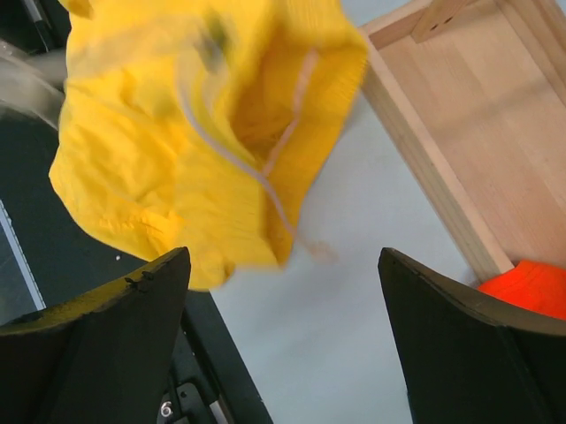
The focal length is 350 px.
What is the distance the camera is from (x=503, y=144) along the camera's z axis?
1.385 ft

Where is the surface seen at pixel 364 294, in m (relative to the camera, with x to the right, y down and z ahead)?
(0.088, 0.091, 0.392)

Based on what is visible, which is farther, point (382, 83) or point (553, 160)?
point (553, 160)

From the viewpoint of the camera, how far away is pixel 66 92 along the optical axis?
31.9 cm

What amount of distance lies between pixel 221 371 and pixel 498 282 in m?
0.309

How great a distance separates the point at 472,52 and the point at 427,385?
466mm

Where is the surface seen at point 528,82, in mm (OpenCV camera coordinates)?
(307, -167, 434)

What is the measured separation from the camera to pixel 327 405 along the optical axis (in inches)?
14.72

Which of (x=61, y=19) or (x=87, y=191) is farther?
(x=61, y=19)

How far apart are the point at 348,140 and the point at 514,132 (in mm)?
210

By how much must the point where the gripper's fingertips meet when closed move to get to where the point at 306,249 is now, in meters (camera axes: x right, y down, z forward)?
(0.023, 0.023, 0.246)

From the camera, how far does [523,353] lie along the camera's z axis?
2.31 inches

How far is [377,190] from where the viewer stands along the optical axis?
16.11 inches

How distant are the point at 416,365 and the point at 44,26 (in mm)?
523

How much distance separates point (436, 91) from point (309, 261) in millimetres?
263

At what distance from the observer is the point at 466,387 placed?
7.8 cm

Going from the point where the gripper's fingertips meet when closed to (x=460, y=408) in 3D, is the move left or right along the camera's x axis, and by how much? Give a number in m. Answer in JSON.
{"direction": "right", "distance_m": 0.043}

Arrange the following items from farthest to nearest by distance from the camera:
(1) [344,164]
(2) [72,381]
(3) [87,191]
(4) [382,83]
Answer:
(1) [344,164]
(4) [382,83]
(3) [87,191]
(2) [72,381]

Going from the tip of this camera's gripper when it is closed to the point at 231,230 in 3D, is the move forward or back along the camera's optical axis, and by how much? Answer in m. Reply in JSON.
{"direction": "forward", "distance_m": 0.190}

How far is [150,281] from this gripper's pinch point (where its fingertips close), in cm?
5.9

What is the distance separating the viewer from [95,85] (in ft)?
1.005

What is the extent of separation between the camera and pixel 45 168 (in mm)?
387

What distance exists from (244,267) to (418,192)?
0.732 feet

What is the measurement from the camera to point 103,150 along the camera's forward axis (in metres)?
0.330

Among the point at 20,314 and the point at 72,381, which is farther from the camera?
the point at 20,314

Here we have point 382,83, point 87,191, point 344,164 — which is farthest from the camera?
point 344,164

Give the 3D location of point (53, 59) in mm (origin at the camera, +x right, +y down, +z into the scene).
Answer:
(-276, -183, 405)
